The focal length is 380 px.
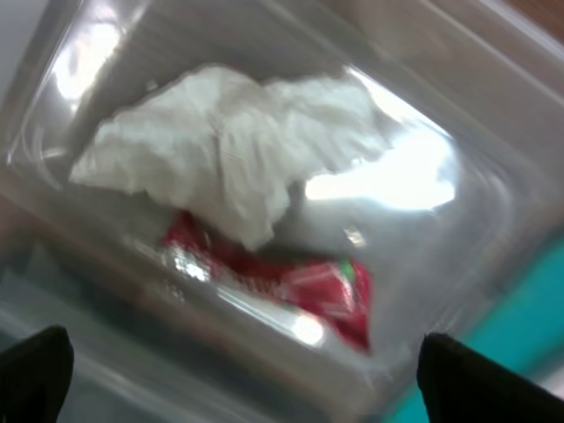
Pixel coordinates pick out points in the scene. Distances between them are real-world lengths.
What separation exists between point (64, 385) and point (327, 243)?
7.01 inches

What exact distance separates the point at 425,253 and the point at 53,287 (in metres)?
0.243

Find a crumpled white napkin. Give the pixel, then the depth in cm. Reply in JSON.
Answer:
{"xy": [221, 148], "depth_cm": 20.4}

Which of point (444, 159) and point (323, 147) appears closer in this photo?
point (323, 147)

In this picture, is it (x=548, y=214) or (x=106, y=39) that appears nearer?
(x=106, y=39)

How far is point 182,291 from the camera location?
0.797 ft

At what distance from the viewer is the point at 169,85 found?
0.720 ft

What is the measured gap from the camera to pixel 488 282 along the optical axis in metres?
0.257

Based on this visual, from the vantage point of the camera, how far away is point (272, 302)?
24.8cm

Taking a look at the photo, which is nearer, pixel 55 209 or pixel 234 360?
pixel 55 209

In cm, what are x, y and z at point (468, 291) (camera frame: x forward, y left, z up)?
(25.7, -11.9, -5.2)

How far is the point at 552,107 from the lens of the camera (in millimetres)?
244

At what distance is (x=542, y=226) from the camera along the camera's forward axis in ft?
0.833

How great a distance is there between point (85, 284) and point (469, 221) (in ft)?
0.818

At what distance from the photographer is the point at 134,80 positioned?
21.7 centimetres

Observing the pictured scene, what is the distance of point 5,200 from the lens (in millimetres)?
224

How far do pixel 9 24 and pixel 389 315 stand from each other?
0.268m

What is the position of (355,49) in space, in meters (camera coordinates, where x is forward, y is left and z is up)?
(0.225, -0.042, 0.094)

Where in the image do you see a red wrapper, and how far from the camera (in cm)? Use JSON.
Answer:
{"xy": [280, 280], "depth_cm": 21.5}
